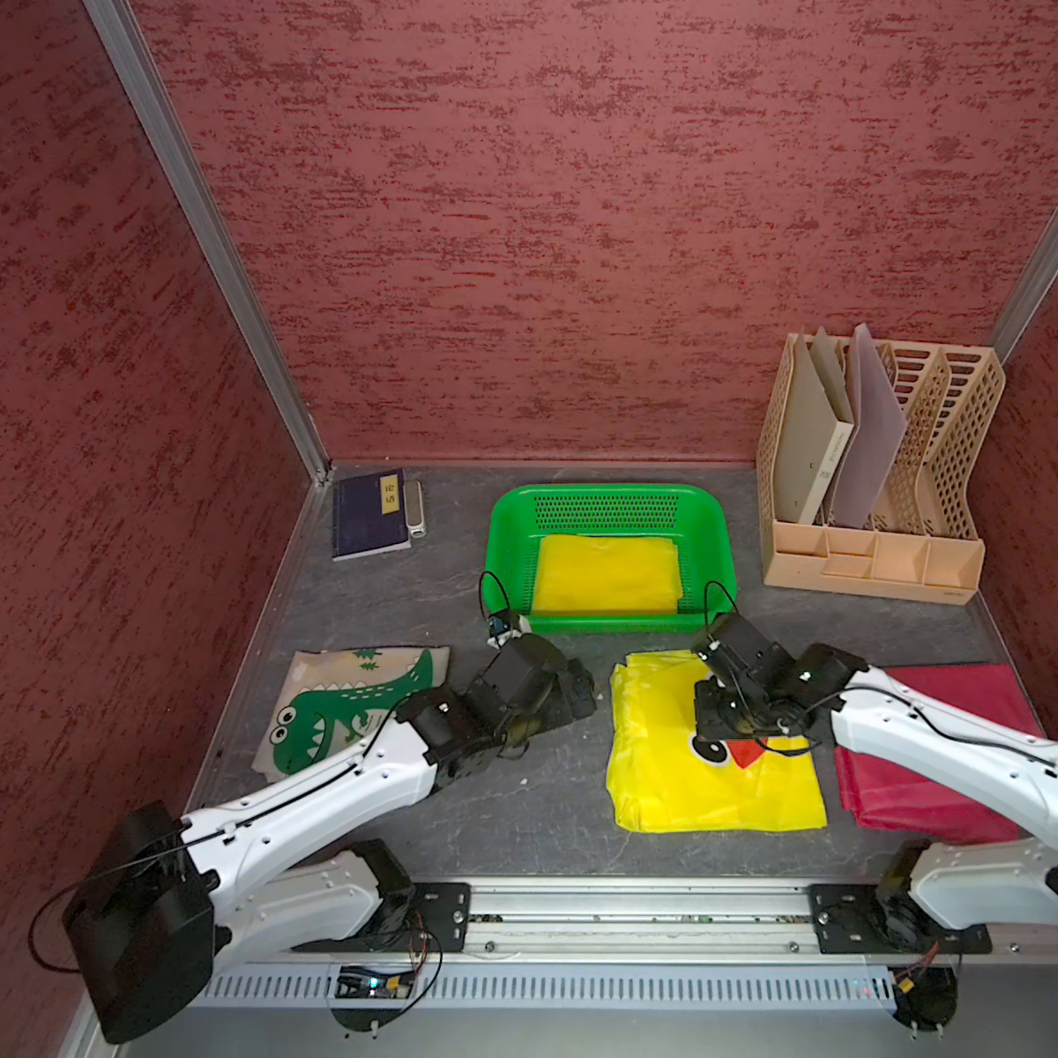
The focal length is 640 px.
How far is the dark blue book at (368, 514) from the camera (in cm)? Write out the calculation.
True span ≈ 13.1 cm
Edges: (331, 521), (405, 507)
Span in pixels = sqrt((405 - 331)^2 + (521 - 507)^2) = 75 px
Depth = focal length * true span / span in pixels = 640 * 13.1 / 75 = 111.8 cm
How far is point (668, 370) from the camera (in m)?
1.102
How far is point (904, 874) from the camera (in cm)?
65.9
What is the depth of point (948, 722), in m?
0.504
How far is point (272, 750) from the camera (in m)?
0.838
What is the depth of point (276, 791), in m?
0.475
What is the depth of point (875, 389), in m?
0.970
